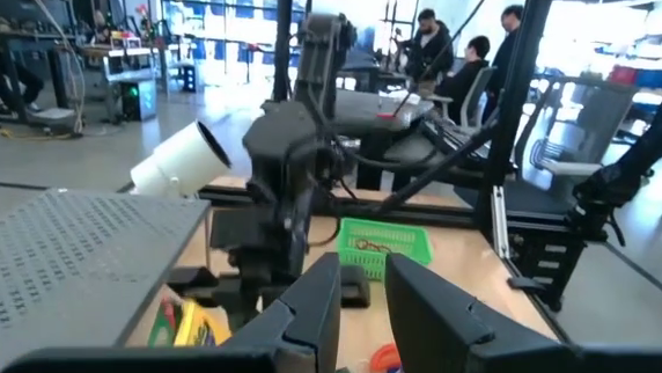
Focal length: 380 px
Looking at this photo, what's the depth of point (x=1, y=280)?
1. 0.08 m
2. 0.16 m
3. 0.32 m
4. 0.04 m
3. 0.32 m
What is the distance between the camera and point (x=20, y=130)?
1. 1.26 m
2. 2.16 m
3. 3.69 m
3. 3.69 m
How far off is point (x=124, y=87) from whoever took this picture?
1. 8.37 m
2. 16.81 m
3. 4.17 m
3. 4.17 m
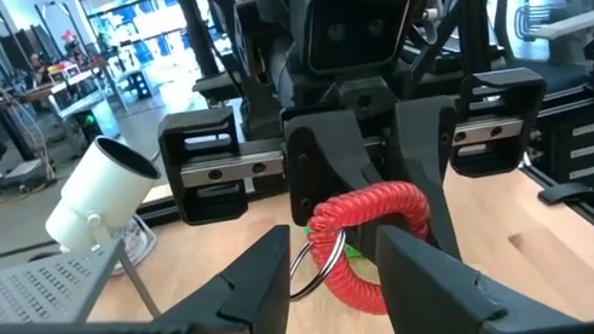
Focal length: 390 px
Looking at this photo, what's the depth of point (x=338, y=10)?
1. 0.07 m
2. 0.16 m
2. 0.16 m
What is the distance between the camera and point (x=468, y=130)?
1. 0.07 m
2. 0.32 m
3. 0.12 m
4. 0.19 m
4. 0.19 m
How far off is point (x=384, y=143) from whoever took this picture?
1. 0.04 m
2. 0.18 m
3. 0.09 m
2. 0.18 m
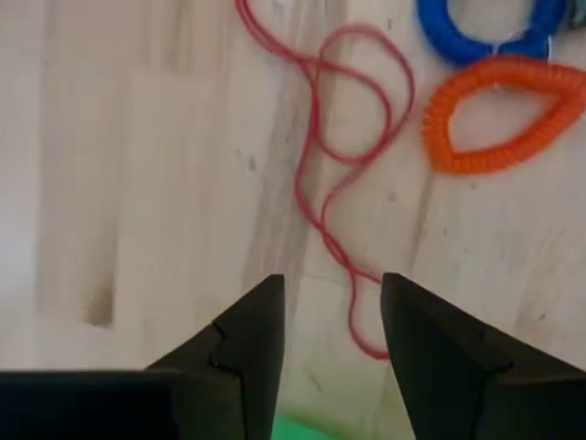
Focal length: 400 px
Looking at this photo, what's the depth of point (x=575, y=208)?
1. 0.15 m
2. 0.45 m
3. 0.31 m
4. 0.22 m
1. 0.15 m
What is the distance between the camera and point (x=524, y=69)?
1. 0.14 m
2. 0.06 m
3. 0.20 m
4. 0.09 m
1. 0.14 m
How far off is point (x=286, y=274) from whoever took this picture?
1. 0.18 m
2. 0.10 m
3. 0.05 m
1. 0.18 m
